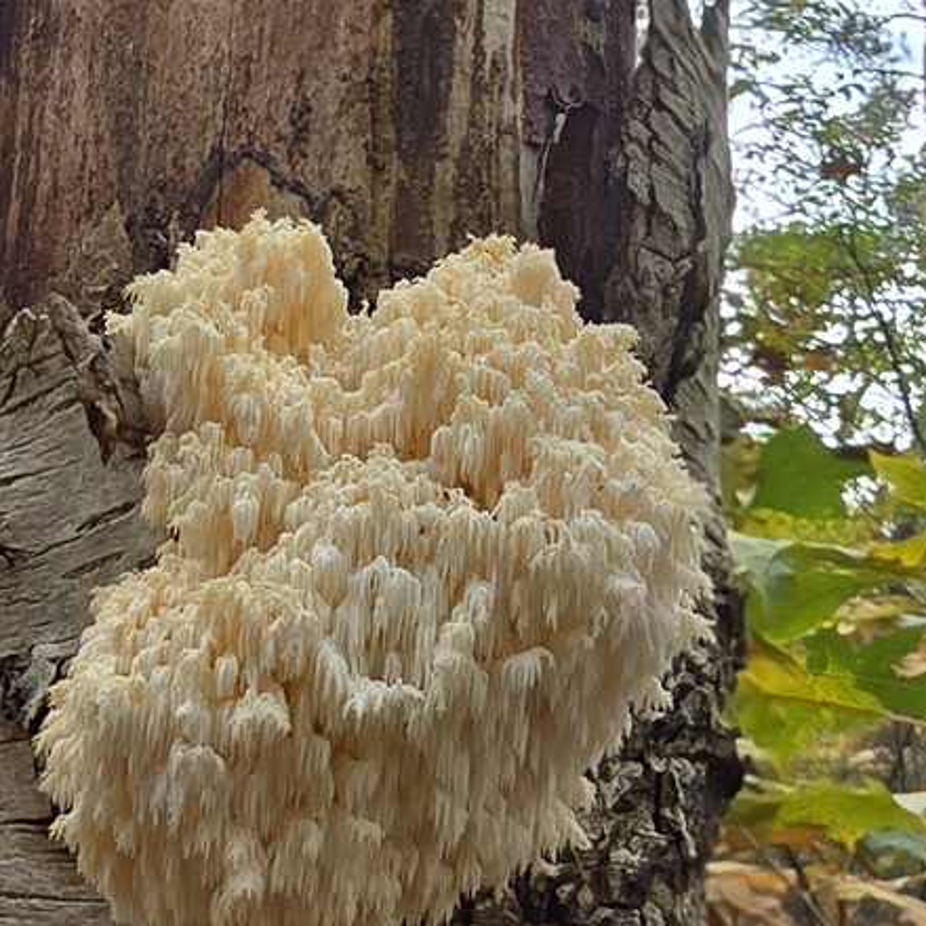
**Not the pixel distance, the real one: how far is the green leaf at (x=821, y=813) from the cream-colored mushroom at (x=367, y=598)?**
33.3 cm

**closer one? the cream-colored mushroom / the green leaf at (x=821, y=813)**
The cream-colored mushroom

